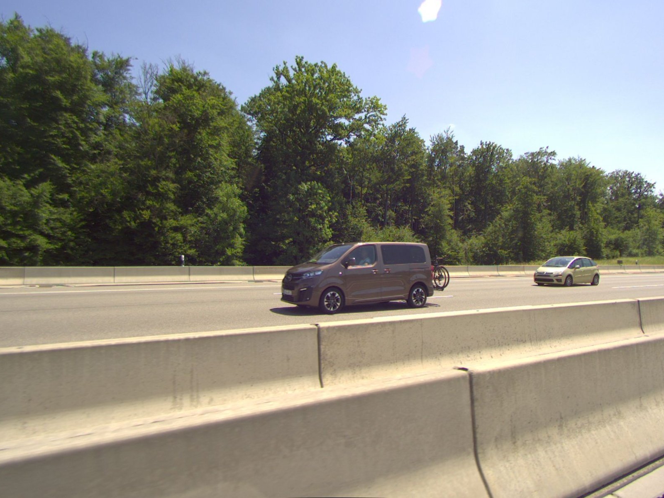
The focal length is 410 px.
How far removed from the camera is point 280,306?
11148 millimetres

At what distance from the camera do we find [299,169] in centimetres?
5125

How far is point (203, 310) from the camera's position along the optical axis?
1051cm

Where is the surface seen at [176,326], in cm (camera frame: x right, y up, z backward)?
(-304, -147, -806)

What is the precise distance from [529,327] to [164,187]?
39738mm

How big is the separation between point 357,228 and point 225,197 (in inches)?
682

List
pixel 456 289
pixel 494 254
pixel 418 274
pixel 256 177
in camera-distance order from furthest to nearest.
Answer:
pixel 494 254, pixel 256 177, pixel 456 289, pixel 418 274

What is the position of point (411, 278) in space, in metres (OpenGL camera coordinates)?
(2.32, -0.82, -11.88)

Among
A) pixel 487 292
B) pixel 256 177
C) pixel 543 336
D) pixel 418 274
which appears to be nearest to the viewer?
pixel 543 336

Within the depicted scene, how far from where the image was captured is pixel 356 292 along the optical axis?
11.5m

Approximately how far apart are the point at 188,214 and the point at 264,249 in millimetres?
10613

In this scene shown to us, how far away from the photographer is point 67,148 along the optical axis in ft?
123

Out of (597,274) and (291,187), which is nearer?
(597,274)

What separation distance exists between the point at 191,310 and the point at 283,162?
43.6 meters

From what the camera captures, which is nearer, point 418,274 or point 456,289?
point 418,274

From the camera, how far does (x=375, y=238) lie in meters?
53.6

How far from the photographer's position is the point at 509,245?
74972 mm

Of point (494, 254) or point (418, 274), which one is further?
point (494, 254)

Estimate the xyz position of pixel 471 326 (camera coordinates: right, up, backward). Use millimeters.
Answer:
(1664, -887, -4834)

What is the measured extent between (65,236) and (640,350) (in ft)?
130

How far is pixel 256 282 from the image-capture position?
20.0 meters

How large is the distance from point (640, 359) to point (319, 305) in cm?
887

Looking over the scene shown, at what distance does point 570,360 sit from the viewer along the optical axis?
285cm
